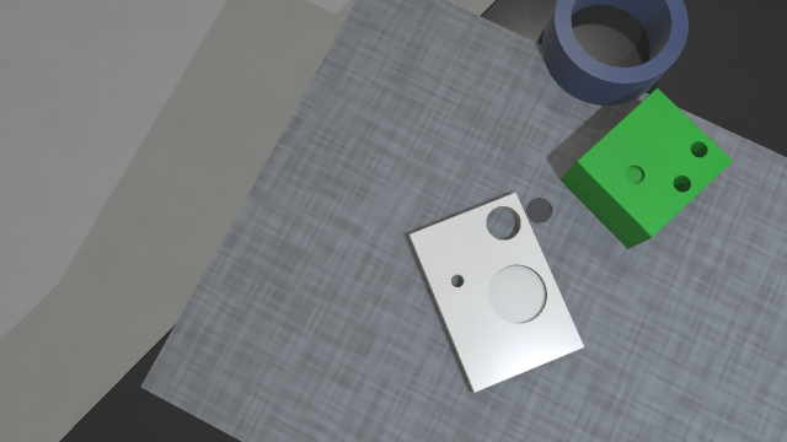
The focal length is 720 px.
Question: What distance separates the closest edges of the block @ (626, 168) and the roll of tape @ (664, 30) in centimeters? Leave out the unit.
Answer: 1.0

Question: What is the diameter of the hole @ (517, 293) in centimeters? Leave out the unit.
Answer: 4.4

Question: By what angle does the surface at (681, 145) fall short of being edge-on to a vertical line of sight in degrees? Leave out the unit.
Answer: 90

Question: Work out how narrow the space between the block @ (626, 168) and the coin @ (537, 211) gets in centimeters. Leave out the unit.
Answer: 1.9

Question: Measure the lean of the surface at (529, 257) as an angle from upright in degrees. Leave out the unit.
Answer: 90

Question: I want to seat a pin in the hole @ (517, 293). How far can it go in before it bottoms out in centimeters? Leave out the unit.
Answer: 0.6

